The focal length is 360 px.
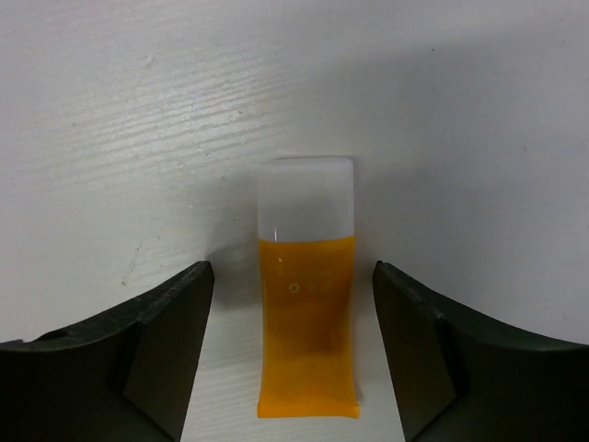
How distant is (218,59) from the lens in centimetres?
12.9

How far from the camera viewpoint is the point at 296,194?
0.429 feet

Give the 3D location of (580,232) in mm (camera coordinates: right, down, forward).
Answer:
(115, 5, 143)

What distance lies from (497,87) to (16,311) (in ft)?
0.71

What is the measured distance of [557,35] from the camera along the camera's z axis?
125 mm

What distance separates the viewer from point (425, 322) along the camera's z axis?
9.1 cm

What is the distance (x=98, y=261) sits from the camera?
151 mm

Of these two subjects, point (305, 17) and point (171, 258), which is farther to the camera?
point (171, 258)

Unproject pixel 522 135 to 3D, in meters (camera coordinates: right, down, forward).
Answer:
(0.086, -0.031, 0.134)

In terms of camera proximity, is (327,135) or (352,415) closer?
(327,135)

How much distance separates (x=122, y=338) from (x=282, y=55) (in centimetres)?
10.4

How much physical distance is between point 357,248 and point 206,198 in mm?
63

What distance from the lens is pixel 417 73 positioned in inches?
5.07

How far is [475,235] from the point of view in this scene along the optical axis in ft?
0.47

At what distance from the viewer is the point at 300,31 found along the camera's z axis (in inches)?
4.97

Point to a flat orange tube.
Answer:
(307, 331)

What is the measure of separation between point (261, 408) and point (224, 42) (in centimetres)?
14.8
